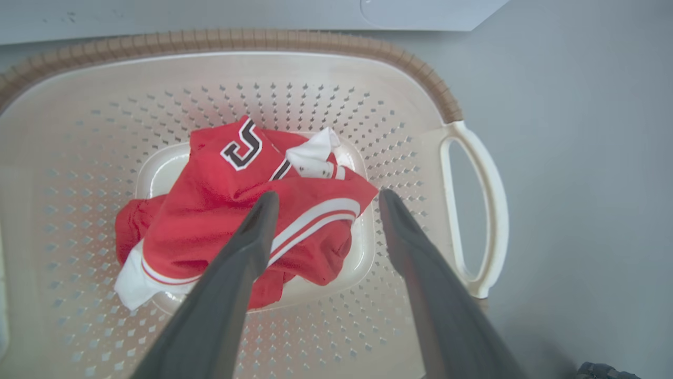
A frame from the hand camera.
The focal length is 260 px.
I'd like the distance from the camera to the basket at (263, 40).
15.7 centimetres
How far does the surface at (509, 320) lie from the point of view of this shot?
34.9 centimetres
Could you check which is nearer to the camera, the surface at (568, 32) or the surface at (420, 176)?
the surface at (420, 176)
Is the gap between the camera and the surface at (358, 170) smaller than 10 centimetres?
no
Of the surface at (234, 25) and the surface at (109, 253), which one is farther from the camera?
the surface at (234, 25)
From this vantage point, how far off is the surface at (562, 18)?
37.7 centimetres
